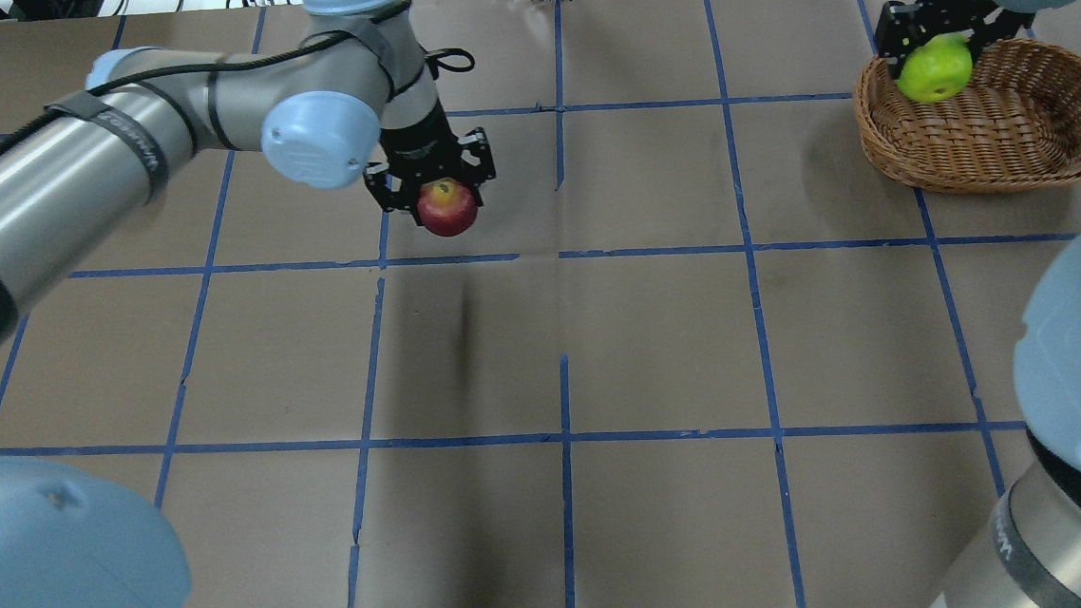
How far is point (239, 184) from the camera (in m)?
0.954
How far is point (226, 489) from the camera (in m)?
0.780
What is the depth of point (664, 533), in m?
0.738
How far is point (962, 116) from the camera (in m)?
0.915
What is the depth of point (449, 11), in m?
1.078
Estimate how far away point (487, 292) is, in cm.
86.8
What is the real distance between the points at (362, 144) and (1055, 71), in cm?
94.3
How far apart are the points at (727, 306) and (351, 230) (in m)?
0.512
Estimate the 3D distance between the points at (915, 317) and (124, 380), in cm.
99.8
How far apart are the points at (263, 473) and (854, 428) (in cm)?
69.6
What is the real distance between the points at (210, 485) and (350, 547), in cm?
19.0
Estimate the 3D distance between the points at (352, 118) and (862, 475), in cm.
66.0
